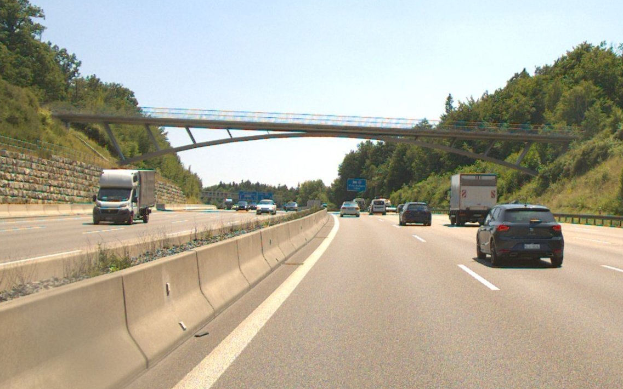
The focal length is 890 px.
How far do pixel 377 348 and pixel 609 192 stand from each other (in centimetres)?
7061

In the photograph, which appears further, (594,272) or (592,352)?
(594,272)

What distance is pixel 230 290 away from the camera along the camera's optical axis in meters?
13.2

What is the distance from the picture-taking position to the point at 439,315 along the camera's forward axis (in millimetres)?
11744

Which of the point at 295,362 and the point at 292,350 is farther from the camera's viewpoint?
the point at 292,350

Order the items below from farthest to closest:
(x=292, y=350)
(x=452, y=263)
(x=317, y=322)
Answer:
(x=452, y=263) → (x=317, y=322) → (x=292, y=350)

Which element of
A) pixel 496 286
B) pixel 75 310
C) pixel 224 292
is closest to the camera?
pixel 75 310

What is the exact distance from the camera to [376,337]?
993cm

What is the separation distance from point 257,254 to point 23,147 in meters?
69.3

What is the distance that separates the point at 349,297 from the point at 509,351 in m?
5.32

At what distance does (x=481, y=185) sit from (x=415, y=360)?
4630 cm

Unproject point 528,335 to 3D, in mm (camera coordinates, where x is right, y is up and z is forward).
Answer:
(2464, -1533, 9878)

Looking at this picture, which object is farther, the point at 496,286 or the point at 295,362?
the point at 496,286

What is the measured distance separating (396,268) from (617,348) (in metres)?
10.9

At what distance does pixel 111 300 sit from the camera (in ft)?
24.9

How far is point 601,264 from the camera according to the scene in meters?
20.6

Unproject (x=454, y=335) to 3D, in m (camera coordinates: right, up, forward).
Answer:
(1.62, -1.53, 9.94)

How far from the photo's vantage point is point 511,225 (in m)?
19.6

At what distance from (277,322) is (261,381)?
3652 mm

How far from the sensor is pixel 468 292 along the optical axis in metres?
14.6

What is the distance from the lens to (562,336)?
985cm

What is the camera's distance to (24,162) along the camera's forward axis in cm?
7645

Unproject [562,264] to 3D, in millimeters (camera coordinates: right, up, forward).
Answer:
(5839, -1568, 20170)
